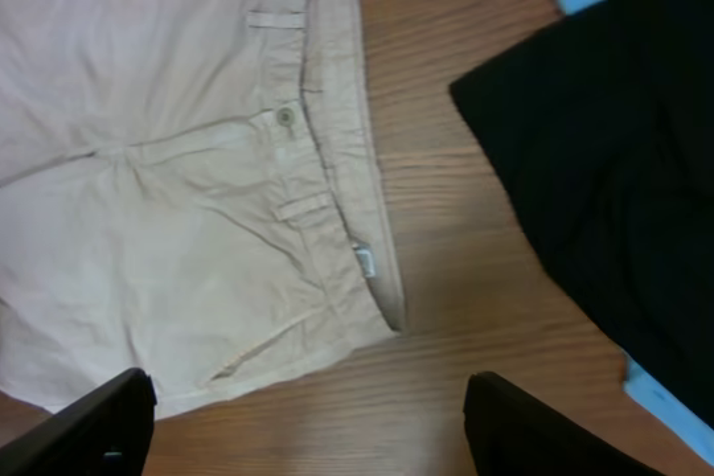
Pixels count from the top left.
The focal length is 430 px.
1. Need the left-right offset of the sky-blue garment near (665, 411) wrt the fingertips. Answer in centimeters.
That's 28.5 cm right.
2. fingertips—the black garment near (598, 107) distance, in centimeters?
35.6 cm in a straight line.
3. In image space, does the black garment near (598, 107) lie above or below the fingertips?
In the image, the black garment near (598, 107) is above the fingertips.
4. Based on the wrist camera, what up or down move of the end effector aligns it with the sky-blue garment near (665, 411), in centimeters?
Moving 19.8 cm down aligns it.
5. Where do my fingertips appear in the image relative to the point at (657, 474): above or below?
The fingertips appear above the point at (657, 474) in the image.
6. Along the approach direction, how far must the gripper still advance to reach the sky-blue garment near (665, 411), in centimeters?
Around 18.1 cm forward.
